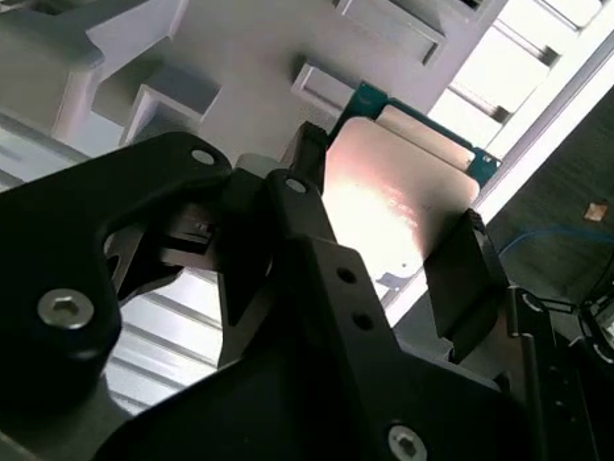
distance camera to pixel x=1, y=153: 13.1 in
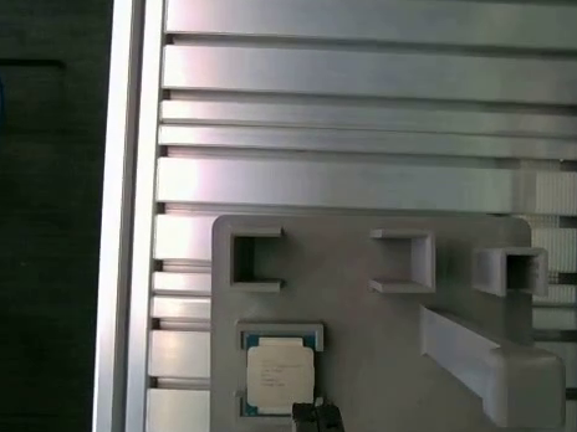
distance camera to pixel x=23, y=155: 47.8 in
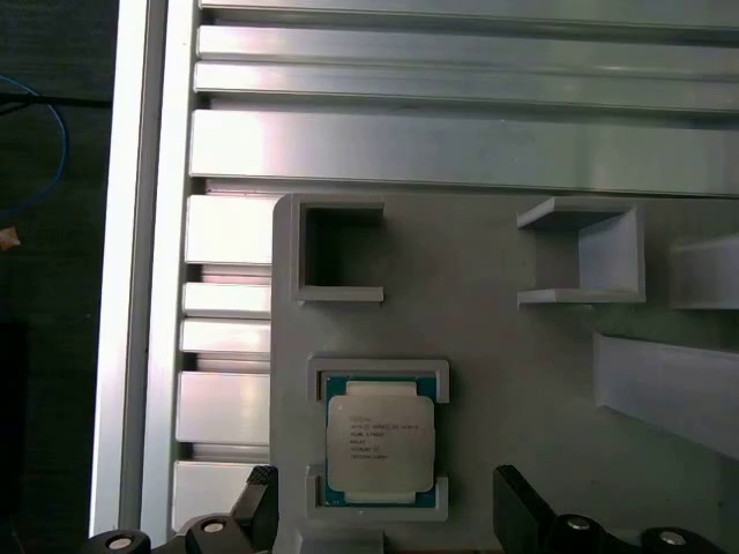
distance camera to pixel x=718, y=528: 7.8 in
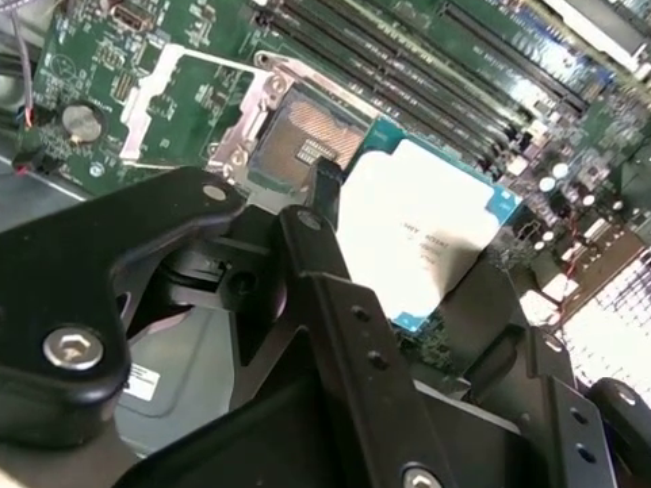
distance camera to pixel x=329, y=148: 11.4 in
